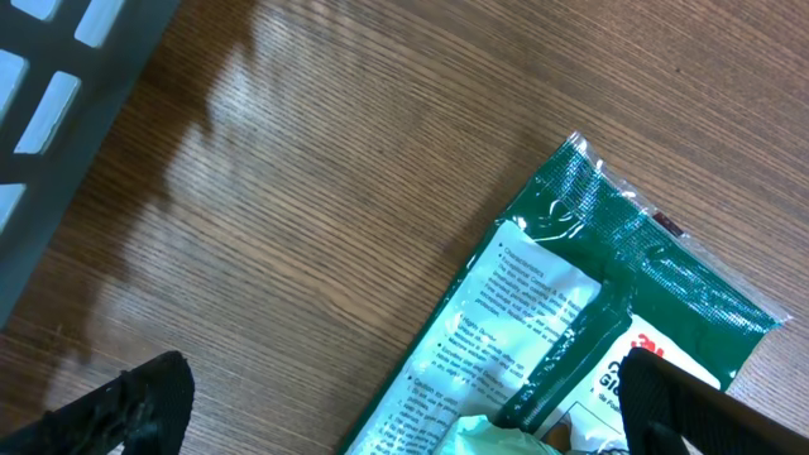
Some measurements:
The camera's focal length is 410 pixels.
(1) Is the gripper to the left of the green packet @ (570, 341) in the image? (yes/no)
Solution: Yes.
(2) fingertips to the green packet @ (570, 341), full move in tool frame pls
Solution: Right by 7.3 centimetres, down by 5.0 centimetres, forward by 6.7 centimetres.
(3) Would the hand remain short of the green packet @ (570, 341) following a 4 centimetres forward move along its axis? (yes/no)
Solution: Yes.
